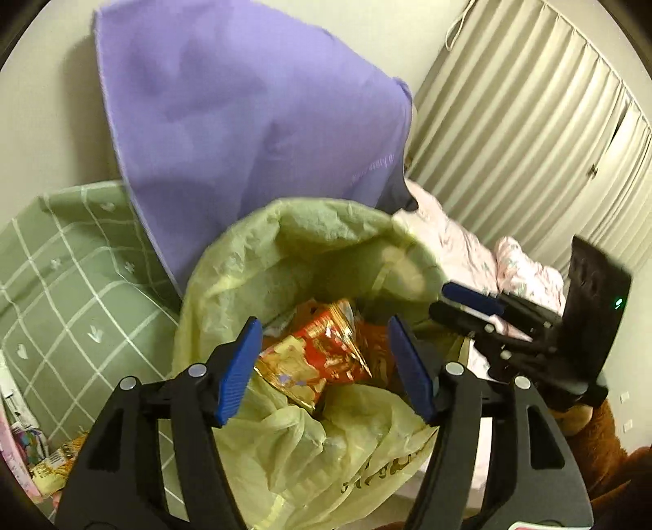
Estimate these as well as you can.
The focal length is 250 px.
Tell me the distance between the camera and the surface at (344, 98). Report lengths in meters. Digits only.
0.317
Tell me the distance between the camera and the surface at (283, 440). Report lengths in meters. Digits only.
0.119
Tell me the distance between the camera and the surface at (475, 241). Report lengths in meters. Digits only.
1.245
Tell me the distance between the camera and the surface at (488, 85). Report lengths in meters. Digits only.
1.101
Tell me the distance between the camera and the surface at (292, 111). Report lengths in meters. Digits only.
0.229
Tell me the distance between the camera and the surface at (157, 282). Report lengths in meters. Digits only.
0.245
